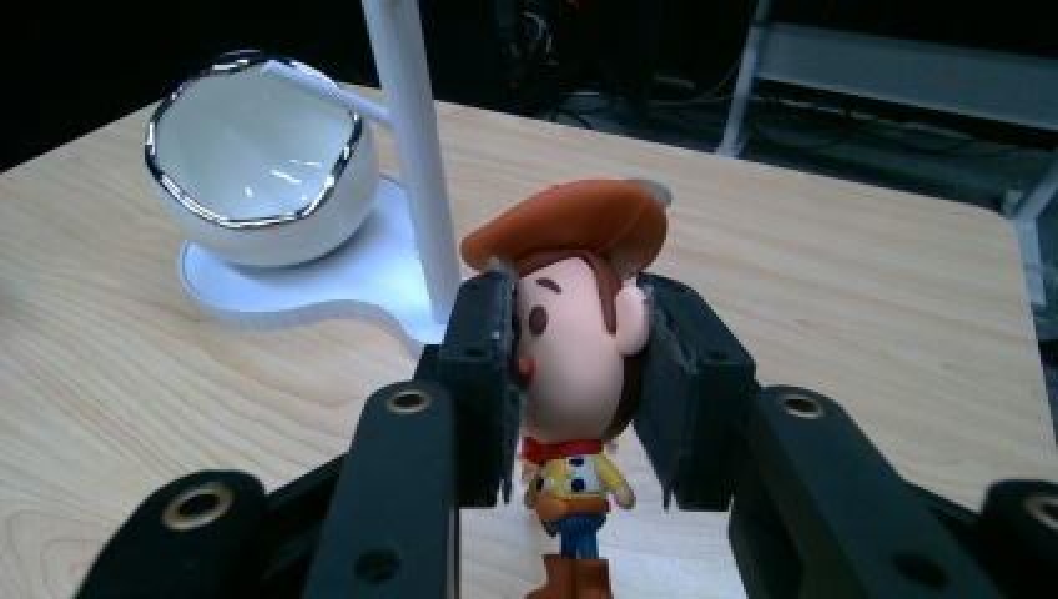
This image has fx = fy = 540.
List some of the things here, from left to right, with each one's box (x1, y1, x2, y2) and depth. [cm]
1. silver white bowl: [145, 52, 379, 267], 37.8 cm
2. white stand: [180, 0, 462, 347], 35.2 cm

